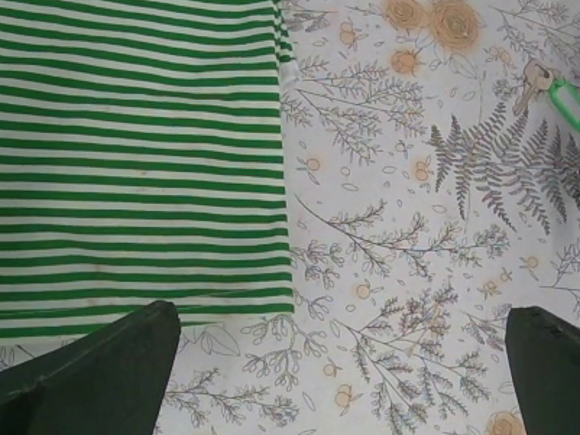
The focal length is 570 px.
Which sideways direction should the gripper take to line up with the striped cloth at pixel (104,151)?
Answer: left
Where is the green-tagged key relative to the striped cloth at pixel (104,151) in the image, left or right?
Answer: right
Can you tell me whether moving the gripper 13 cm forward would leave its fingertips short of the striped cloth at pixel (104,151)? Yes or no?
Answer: yes
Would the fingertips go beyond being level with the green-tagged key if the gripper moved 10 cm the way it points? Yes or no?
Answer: no
